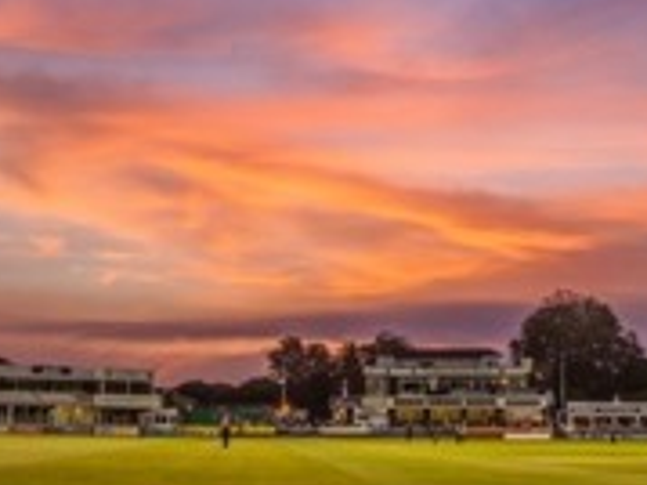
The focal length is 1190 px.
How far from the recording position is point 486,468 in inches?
1484

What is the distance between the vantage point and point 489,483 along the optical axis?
91.9ft

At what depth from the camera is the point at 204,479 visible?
29.0 meters

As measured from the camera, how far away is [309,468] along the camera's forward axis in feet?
120

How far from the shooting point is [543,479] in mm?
29787

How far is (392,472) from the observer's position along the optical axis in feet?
113

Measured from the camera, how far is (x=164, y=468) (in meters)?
35.5
